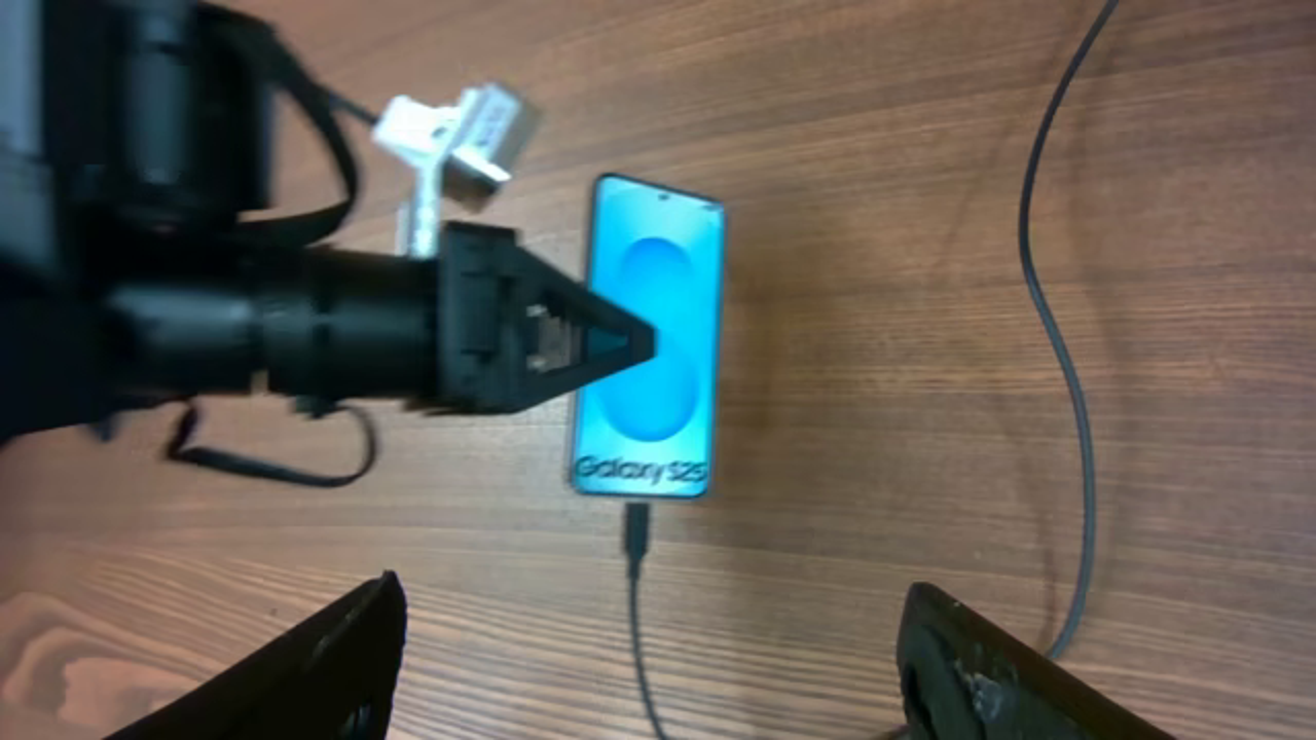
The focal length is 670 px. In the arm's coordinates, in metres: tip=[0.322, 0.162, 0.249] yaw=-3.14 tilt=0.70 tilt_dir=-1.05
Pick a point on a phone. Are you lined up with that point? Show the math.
Phone: at (642, 449)
Going straight down, the gripper lands at: (855, 522)
Gap right in the picture: about -0.083 m
Gap up in the picture: about 0.033 m
Picture right, in the arm's axes = (cos(yaw), sin(yaw)) = (cos(-3.14), sin(-3.14)) = (-1.000, -0.002)
Picture up, in the arm's axes = (-sin(yaw), cos(yaw)) = (0.002, -1.000)
Move = gap right * picture right + gap up * picture up = -0.083 * (-1.000, -0.002) + 0.033 * (0.002, -1.000) = (0.083, -0.033) m
Target = tip + move = (0.322, 0.162) + (0.083, -0.033) = (0.405, 0.129) m
Length of the move = sqrt(0.083^2 + (-0.033)^2) = 0.089 m
Lined up (within 0.02 m)? 0.089 >= 0.02, so no
